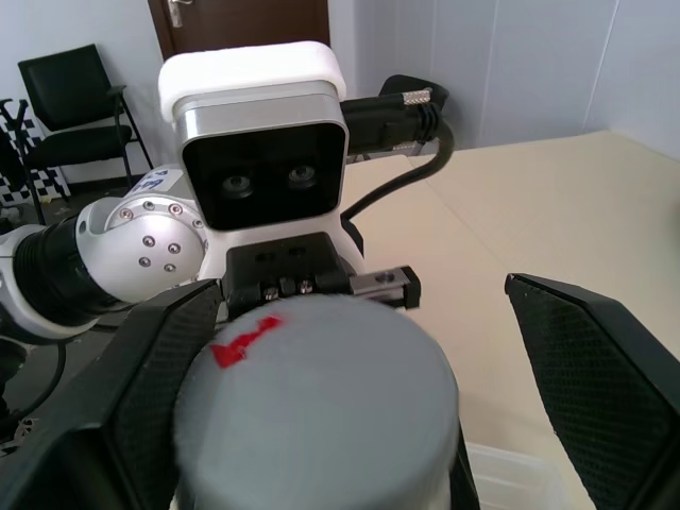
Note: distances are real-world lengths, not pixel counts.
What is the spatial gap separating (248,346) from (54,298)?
0.188 m

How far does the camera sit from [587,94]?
81.3cm

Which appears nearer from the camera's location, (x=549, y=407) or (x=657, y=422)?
(x=657, y=422)

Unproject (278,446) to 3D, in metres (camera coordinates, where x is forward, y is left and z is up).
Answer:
(0.064, 0.008, -0.029)

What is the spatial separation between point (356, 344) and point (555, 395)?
0.130 feet

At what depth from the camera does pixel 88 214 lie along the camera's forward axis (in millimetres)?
211

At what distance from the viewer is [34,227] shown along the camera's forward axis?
0.232 metres

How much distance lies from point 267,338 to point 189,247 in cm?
14.0

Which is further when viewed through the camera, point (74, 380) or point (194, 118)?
point (194, 118)

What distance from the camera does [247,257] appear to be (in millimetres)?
129

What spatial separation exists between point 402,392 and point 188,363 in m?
0.038

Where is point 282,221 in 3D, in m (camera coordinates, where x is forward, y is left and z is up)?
(0.130, 0.016, 0.010)

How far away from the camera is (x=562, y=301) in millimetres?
80

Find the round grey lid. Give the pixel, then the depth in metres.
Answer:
(318, 415), 0.066 metres

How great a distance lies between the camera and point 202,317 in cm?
7.9

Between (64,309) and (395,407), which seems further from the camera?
(64,309)

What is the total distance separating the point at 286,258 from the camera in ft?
0.419

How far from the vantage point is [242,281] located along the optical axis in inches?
4.77
